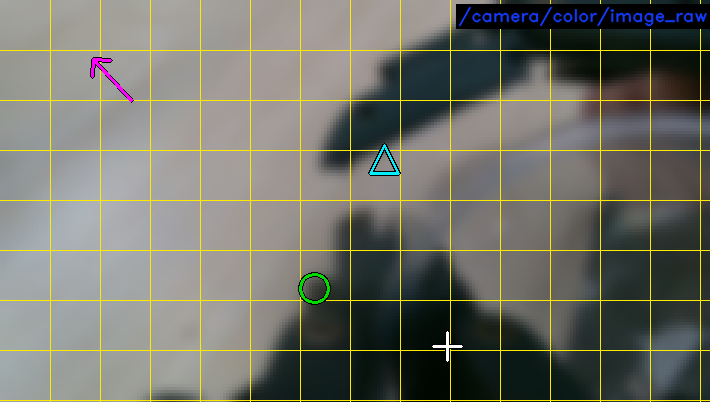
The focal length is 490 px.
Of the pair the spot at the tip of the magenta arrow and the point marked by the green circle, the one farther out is the spot at the tip of the magenta arrow.
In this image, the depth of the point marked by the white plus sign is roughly 78 mm.
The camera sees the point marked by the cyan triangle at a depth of 233 mm.
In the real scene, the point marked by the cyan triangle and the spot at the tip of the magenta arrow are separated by 128 mm, point to point.
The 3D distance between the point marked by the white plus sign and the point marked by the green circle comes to 26 mm.
